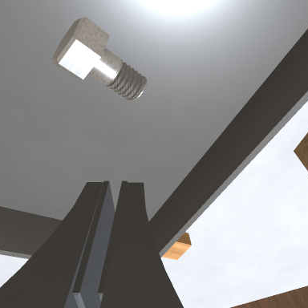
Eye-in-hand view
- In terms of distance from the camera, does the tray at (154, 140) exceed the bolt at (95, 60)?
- Yes
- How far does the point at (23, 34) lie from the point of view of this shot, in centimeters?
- Around 16.3 cm
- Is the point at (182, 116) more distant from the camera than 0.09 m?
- Yes
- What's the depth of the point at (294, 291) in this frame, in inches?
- Around 82.2 in
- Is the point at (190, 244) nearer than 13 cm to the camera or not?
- No
